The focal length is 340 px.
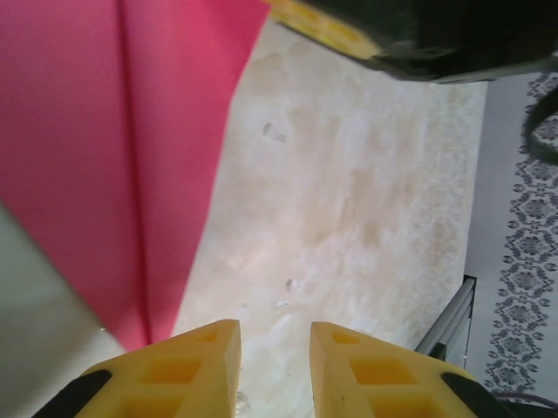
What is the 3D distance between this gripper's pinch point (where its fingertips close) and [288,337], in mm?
80

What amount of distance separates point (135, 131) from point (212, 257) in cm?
5.1

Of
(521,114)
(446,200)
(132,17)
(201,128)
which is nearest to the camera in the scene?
(132,17)

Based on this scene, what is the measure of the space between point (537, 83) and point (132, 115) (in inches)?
23.88

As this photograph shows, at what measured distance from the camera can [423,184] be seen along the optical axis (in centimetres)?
29.8

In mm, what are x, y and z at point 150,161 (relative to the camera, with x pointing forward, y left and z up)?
(100, 36, 15)

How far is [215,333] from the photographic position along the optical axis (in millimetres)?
81

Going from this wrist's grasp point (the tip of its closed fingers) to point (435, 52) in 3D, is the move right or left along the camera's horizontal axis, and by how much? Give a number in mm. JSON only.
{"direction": "right", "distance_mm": 39}

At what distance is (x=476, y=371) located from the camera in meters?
0.629

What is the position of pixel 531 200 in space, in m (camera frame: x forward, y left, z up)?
(0.526, -0.400, 0.018)

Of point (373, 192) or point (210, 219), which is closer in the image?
point (210, 219)

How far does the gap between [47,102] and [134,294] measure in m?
0.056

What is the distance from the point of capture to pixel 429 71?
97mm

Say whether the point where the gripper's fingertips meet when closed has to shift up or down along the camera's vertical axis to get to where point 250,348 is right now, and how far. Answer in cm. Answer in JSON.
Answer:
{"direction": "down", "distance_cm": 2.5}

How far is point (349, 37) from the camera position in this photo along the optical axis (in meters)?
0.093

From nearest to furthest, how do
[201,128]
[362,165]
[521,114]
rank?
1. [201,128]
2. [362,165]
3. [521,114]

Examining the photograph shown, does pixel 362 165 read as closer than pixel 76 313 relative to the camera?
No

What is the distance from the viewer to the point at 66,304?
8.7cm

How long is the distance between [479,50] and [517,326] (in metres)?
0.653

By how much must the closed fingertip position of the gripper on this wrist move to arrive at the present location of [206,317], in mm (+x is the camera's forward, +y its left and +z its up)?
(31, 25, -4)

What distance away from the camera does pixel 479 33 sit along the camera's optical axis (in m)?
0.079

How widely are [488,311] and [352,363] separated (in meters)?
0.655

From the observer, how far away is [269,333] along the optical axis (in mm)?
156

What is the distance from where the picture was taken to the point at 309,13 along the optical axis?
9.2 cm

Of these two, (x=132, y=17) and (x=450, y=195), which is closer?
(x=132, y=17)

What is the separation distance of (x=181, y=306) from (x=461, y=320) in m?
0.565

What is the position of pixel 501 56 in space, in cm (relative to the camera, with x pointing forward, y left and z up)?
(7.9, -5.3, 3.6)
